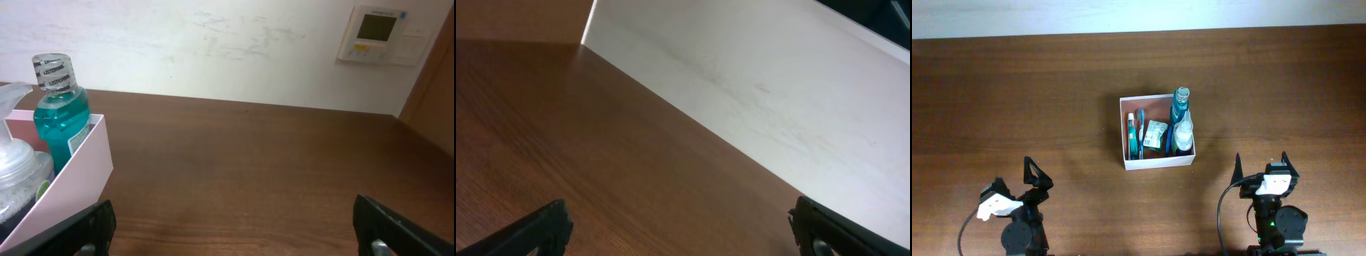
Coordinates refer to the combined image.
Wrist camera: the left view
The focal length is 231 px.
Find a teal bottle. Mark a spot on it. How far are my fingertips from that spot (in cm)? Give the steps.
Where the fingertips would meet: pixel (224, 211), depth ≈ 9.5 cm
Teal bottle: pixel (63, 113), depth ≈ 23.4 cm
Ahead = object depth - fingertip depth = 23.4 - 9.5 = 13.9 cm
Right of the fingertips ≈ -16.5 cm
Down from the fingertips ≈ -4.9 cm
Distance = √(ahead² + right² + down²) = √(13.9² + (-16.5)² + (-4.9)²) = 22.1 cm
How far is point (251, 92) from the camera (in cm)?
61.7
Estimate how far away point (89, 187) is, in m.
0.271
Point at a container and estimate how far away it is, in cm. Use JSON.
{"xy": [78, 169], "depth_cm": 24.2}
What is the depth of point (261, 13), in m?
0.521
